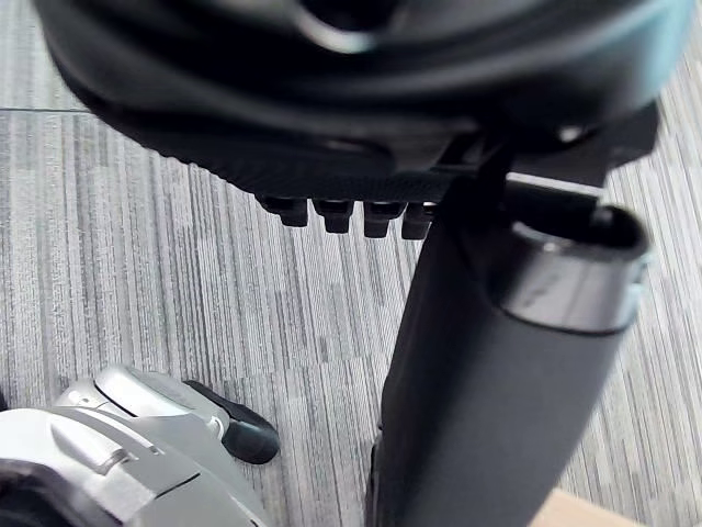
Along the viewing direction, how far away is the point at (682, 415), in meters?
~0.852 meters
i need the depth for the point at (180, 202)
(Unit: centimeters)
~53.7 centimeters
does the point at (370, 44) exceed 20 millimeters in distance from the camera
Yes
